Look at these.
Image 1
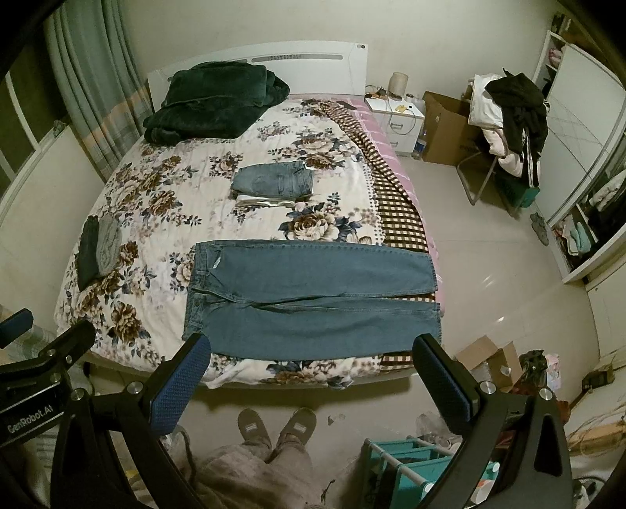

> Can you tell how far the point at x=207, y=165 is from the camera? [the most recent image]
1.112 m
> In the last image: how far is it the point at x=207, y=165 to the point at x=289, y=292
0.841 m
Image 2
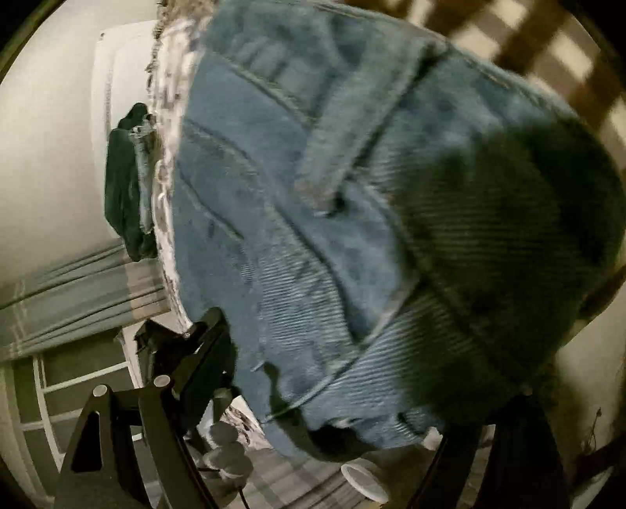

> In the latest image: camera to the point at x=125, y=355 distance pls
1.236 m
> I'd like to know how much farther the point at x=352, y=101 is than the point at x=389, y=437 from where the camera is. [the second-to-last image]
0.590 m
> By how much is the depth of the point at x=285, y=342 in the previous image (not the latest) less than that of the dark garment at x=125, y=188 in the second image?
0.329 m
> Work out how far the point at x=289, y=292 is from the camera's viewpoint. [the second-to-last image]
0.785 m
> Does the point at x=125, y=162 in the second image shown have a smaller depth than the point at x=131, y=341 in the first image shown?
no
